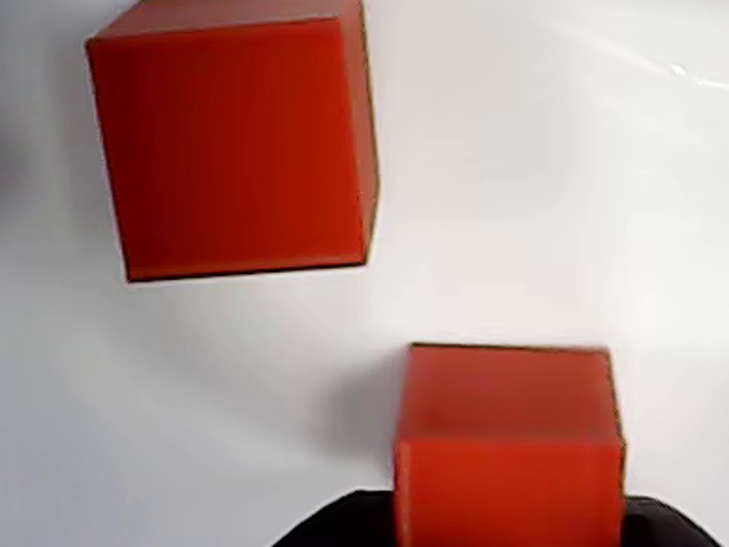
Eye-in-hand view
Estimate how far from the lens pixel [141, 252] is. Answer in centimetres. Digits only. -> 8.3
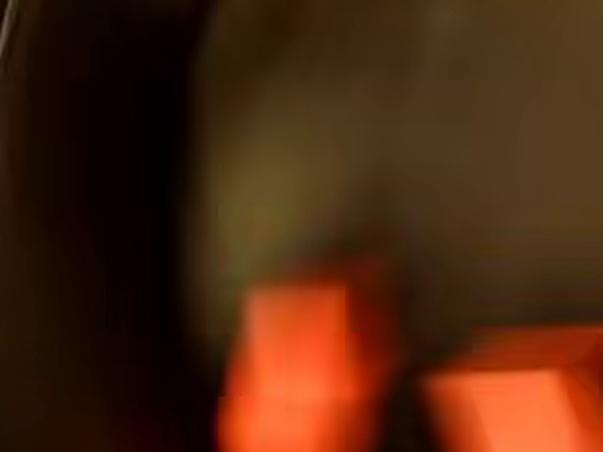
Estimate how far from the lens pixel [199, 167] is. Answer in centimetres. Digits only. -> 19.7
